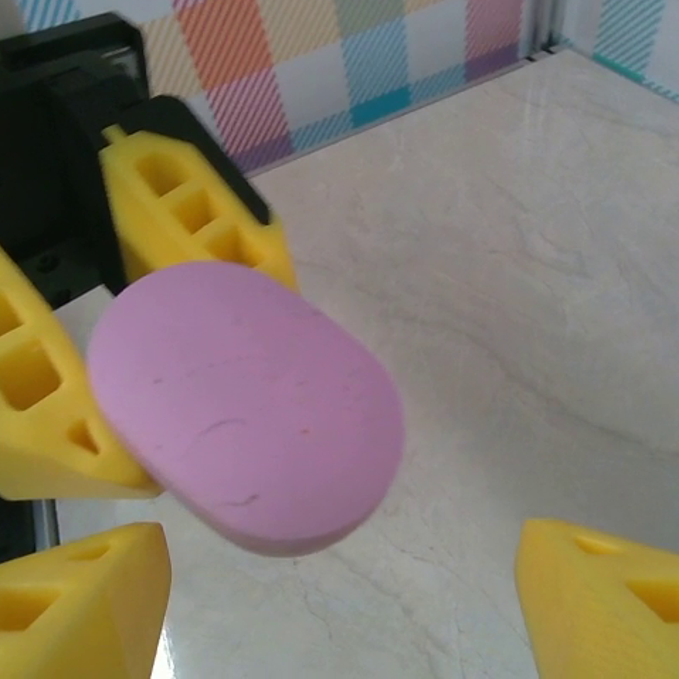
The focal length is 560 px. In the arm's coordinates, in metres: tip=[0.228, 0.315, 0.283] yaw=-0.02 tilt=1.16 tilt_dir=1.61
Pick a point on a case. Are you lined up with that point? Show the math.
Case: at (247, 410)
Spot straight below the gripper: (341, 550)
Offset right in the picture ≈ -0.012 m
Offset up in the picture ≈ 0.016 m
Picture right, in the arm's axes = (cos(yaw), sin(yaw)) = (cos(-0.02), sin(-0.02)) = (1.000, -0.020)
Picture up, in the arm's axes = (-sin(yaw), cos(yaw)) = (0.020, 1.000)
Move = offset right · picture right + offset up · picture up = -0.012 · (1.000, -0.020) + 0.016 · (0.020, 1.000) = (-0.012, 0.016) m
Goal = tip + move = (0.228, 0.315) + (-0.012, 0.016) = (0.216, 0.331) m
Length of the move = √((-0.012)² + 0.016²) = 0.02000 m
Lined up (within 0.02 m)? 0.02000 ≥ 0.02, so no
